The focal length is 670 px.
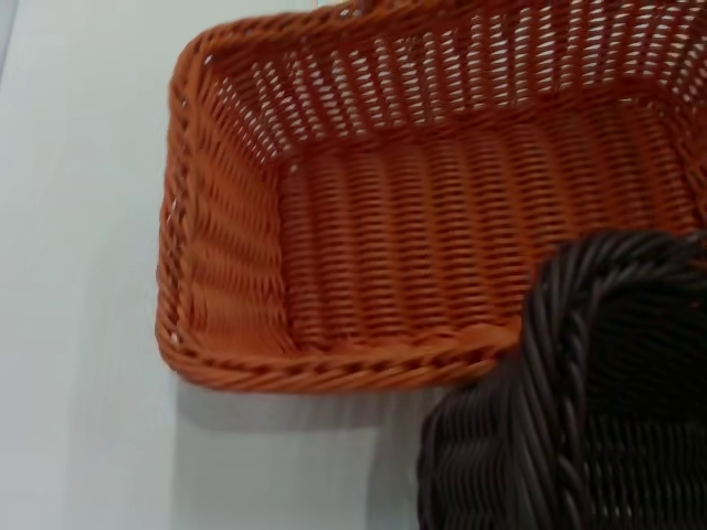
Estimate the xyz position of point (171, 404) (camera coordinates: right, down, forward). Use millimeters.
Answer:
(-112, 88, 436)

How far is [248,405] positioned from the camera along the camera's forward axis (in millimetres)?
425

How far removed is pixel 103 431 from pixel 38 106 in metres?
0.282

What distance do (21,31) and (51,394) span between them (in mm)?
337

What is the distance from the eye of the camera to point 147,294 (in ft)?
1.549

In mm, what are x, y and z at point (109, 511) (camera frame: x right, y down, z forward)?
(-143, 148, 411)

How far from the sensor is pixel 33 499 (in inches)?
16.64

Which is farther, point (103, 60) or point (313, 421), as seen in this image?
point (103, 60)

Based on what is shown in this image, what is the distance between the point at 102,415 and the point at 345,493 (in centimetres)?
17.0

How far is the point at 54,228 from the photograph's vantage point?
506 mm

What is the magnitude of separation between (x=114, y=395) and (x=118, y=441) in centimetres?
3.1

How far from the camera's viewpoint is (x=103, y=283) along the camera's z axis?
481 millimetres

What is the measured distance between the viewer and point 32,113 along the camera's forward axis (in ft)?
1.815

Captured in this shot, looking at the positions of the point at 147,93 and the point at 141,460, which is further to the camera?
the point at 147,93

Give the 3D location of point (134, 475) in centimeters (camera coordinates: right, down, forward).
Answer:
(-13.1, 12.9, 42.0)

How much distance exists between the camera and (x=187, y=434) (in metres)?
0.426

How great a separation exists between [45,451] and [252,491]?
143 mm

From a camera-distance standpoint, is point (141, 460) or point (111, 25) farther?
point (111, 25)

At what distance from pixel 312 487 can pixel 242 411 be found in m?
0.066

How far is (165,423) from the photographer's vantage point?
43.2cm

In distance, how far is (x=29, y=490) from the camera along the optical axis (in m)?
0.426
